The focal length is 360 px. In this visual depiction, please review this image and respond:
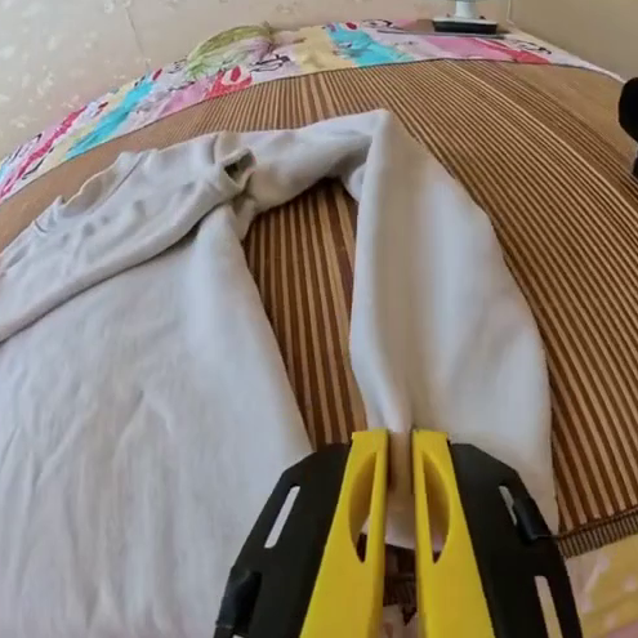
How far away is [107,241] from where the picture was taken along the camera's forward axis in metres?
0.402

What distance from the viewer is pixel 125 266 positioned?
350 millimetres

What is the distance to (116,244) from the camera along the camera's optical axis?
15.36 inches

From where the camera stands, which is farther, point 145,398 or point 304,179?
point 304,179

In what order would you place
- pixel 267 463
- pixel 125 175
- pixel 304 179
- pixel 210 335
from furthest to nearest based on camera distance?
1. pixel 125 175
2. pixel 304 179
3. pixel 210 335
4. pixel 267 463

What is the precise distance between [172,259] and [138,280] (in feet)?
0.120

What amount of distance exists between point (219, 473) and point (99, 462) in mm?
101

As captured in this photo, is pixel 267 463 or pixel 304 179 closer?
pixel 267 463

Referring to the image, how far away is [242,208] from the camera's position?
14.00 inches

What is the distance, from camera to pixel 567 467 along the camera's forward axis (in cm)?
14.7

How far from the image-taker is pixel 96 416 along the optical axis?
24.2 centimetres

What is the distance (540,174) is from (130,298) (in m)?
0.403

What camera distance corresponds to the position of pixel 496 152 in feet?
1.190

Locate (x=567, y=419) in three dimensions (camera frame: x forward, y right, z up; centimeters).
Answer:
(16.4, 13.8, -4.8)

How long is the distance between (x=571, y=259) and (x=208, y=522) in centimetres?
30.7

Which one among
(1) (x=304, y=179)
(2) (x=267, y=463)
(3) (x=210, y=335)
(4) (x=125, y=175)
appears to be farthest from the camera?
(4) (x=125, y=175)

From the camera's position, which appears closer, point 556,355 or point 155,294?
point 556,355

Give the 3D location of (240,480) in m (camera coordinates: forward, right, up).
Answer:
(0.180, -0.045, -0.083)

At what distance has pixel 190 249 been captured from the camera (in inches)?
13.33

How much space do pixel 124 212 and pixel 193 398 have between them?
325 millimetres

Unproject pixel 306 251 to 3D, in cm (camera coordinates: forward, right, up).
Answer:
(30.6, -1.1, 5.5)

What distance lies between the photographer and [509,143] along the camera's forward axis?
372mm

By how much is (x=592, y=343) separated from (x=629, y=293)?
0.068m
